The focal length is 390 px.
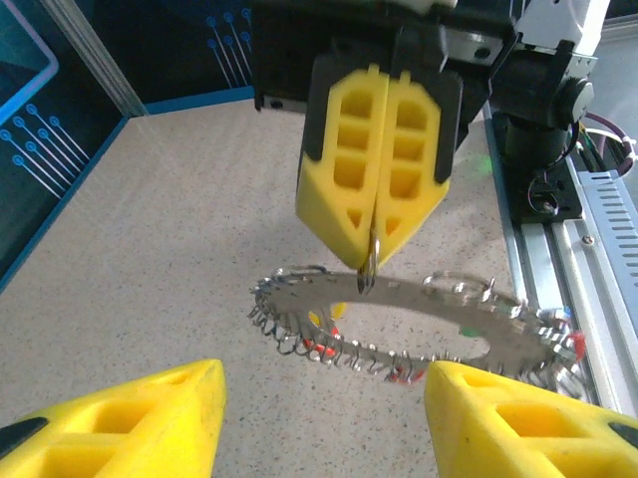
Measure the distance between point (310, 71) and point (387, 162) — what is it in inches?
2.27

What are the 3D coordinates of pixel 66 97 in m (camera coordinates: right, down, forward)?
(-0.490, -0.274, 0.744)

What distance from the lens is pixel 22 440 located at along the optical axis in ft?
0.19

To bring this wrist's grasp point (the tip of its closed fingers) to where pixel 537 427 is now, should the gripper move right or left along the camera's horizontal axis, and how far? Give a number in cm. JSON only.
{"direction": "right", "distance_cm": 3.9}

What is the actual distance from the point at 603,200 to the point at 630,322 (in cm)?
14.4

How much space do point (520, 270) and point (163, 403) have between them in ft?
1.30

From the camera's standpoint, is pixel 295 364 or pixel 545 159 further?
pixel 545 159

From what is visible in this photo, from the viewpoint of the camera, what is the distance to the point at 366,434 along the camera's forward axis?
1.094 ft

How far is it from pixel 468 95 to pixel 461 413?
0.451 ft

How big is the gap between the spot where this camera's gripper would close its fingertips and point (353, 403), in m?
0.28

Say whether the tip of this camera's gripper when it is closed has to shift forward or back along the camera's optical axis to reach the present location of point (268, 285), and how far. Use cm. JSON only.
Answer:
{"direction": "forward", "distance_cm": 4.5}

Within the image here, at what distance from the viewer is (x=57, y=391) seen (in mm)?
442

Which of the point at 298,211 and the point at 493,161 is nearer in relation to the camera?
the point at 298,211

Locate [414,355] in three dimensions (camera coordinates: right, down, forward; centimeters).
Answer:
(9.0, 11.0, 36.5)

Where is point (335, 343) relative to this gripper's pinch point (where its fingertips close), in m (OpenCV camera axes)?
(0.005, 0.006, 0.057)

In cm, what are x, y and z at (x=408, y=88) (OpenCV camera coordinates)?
(3.0, -5.1, 13.0)

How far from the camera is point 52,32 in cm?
72.0

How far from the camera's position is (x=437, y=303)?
134 millimetres

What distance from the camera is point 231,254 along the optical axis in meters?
0.51

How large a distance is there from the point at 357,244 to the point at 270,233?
15.64 inches

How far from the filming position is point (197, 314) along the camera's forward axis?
1.515ft

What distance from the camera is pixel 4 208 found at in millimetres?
632

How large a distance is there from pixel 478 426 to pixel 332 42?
127 millimetres

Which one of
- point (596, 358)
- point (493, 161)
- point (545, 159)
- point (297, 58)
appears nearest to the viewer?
point (297, 58)

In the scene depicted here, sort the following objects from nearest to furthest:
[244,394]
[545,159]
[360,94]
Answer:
[360,94]
[244,394]
[545,159]

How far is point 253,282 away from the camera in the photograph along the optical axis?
0.47m

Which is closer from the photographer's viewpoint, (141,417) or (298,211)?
(141,417)
